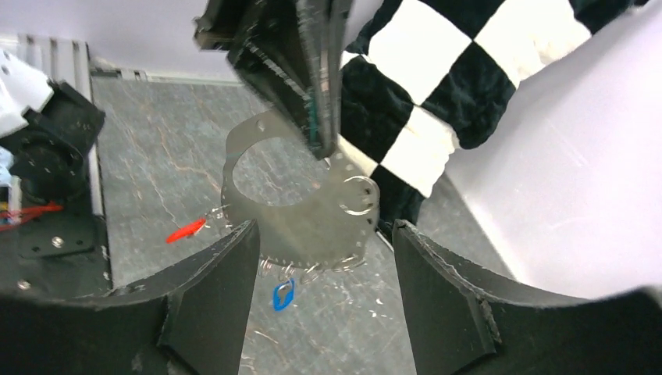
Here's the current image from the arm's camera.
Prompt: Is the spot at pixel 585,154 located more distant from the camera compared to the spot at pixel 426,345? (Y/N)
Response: Y.

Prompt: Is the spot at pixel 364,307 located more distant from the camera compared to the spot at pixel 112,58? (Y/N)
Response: N.

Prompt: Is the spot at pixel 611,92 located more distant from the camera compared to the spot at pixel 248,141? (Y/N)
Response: Y.

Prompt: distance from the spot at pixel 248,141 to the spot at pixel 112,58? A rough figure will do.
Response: 55 cm.

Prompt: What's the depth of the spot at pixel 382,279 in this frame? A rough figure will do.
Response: 57 cm.

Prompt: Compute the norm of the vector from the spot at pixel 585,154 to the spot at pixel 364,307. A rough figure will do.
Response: 49 cm.

